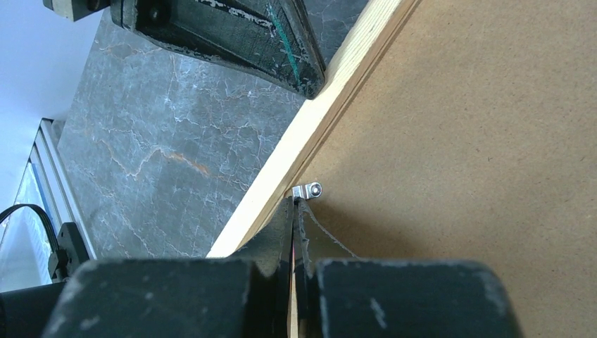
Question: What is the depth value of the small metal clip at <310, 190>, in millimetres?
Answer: 153 millimeters

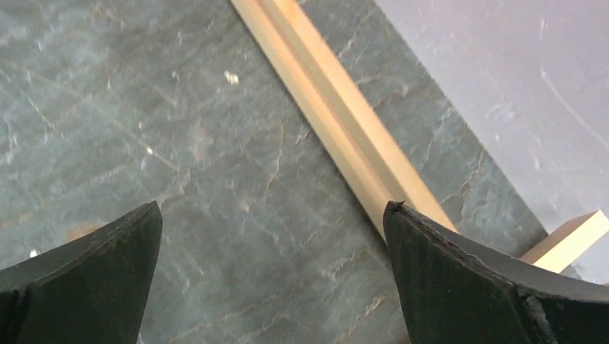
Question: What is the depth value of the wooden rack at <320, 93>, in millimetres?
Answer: 237 millimeters

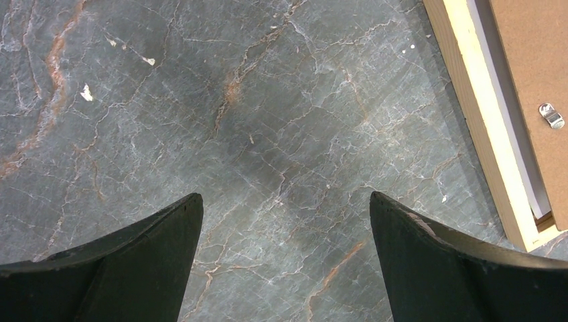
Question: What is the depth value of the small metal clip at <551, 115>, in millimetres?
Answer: 211 millimeters

